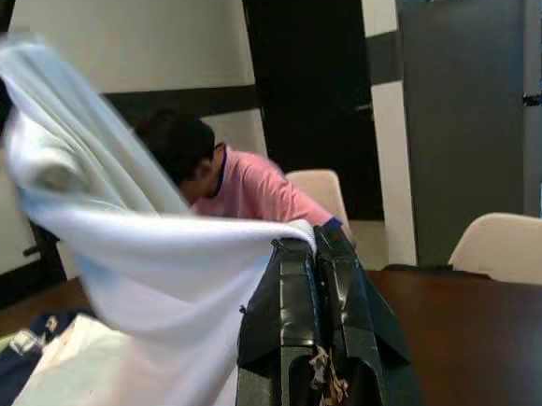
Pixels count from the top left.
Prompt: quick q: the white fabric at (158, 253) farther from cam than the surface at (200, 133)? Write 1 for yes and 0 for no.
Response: 0

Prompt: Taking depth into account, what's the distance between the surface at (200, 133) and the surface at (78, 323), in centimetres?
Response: 53.2 cm

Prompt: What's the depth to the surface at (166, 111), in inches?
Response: 33.7 in

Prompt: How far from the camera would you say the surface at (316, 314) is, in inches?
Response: 2.8 in

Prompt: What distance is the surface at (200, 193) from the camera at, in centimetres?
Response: 90.4 cm

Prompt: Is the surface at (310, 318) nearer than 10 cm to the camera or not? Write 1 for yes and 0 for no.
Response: 1

